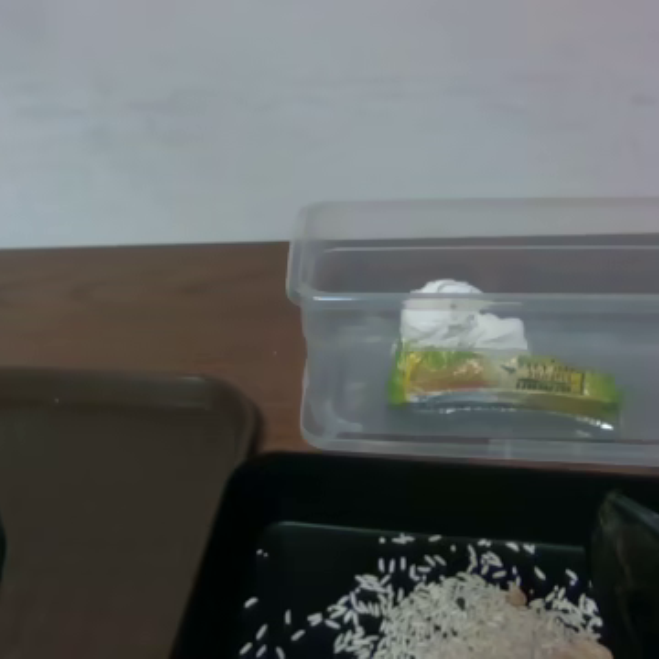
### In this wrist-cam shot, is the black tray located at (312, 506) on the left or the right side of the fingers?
right

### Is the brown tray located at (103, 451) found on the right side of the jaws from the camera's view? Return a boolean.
false

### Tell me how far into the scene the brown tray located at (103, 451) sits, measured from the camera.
about 14.1 inches

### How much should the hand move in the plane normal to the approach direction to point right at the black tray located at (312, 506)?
0.4 inches right and 5.3 inches down

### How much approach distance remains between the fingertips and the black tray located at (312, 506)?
about 6.4 inches

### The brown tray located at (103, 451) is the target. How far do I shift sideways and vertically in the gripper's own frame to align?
4.4 inches left and 5.7 inches down

